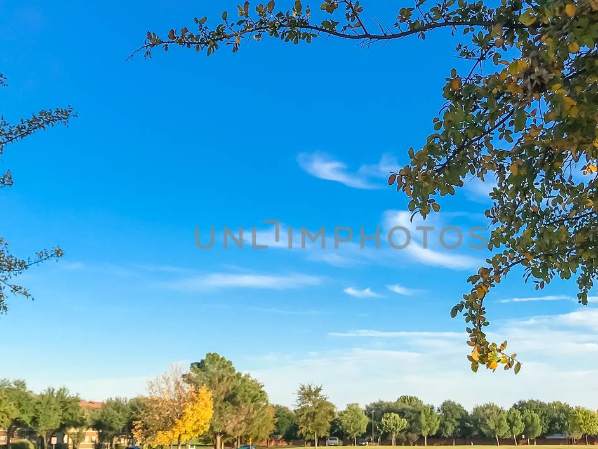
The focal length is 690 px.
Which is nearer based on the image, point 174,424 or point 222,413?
point 174,424

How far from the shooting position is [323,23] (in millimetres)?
4247

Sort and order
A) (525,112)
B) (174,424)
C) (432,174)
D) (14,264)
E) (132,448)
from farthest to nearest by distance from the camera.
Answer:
(132,448)
(174,424)
(14,264)
(432,174)
(525,112)

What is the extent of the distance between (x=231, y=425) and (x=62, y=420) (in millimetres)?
27684

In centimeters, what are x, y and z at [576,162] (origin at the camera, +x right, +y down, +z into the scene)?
(166, -37, 406)

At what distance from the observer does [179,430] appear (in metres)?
39.6

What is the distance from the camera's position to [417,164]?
3875 mm

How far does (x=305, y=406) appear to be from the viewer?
7325 centimetres

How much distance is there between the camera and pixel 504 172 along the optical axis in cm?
456

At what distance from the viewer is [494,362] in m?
4.17

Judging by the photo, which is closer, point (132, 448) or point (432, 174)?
point (432, 174)

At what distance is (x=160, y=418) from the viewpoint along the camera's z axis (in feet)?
132

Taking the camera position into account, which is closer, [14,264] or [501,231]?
[501,231]

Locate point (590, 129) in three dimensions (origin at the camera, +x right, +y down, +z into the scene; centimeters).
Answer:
(144, -47, 334)

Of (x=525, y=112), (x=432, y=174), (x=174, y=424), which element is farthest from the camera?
(x=174, y=424)

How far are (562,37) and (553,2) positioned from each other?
0.21 metres

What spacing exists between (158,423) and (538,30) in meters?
39.7

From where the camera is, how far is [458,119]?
11.5ft

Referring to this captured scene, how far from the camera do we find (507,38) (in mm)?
3901

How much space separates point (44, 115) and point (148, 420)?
34.6 metres

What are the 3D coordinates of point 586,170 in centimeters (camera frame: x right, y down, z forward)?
(203, -38, 476)

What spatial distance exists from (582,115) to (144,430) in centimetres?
4176

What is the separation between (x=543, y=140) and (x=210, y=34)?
7.40 ft
